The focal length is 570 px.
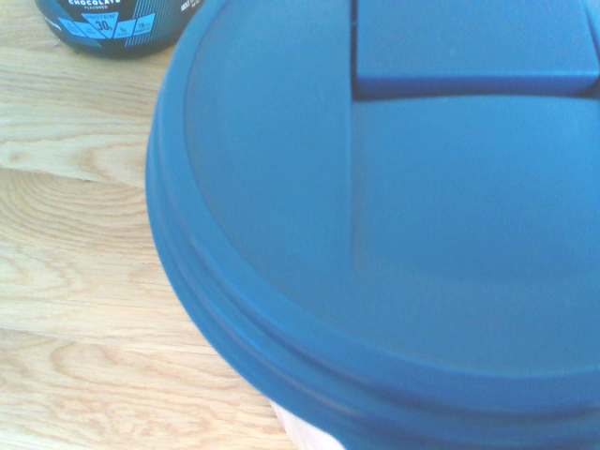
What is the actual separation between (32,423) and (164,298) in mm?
87

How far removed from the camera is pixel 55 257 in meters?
0.33

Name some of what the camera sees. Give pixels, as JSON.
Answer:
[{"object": "lid", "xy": [281, 187]}]

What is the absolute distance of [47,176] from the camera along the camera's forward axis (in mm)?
356

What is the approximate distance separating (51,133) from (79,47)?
0.214 feet

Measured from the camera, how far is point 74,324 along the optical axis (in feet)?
1.01

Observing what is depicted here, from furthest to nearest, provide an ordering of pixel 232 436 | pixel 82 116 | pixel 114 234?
pixel 82 116, pixel 114 234, pixel 232 436

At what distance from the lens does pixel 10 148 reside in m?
0.37

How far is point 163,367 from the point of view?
11.65 inches

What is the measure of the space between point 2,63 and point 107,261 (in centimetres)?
18.3

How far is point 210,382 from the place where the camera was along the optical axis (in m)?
0.29

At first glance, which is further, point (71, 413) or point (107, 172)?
point (107, 172)

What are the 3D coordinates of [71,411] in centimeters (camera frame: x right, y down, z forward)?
(-11.5, 9.6, 28.7)

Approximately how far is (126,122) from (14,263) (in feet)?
0.37

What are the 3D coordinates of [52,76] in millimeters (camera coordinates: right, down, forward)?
(-171, -99, 395)

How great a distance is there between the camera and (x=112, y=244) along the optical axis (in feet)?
1.09

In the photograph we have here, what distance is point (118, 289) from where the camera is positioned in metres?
0.32

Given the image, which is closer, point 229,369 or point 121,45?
point 229,369
